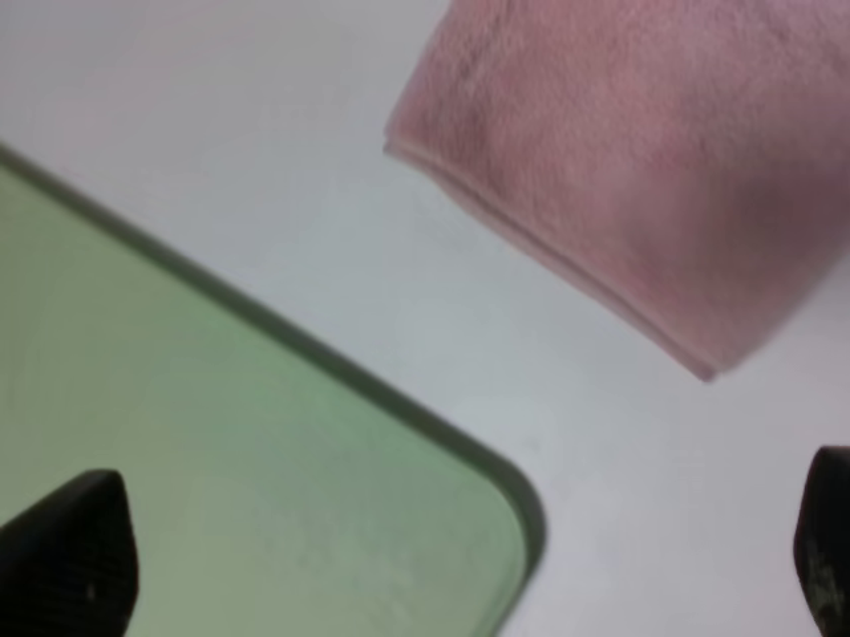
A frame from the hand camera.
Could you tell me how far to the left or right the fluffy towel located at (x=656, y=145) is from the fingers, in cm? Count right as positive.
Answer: 7.4
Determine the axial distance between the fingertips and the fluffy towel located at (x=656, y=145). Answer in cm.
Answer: 17.4
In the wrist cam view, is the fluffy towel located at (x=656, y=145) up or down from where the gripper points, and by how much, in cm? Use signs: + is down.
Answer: -2.4
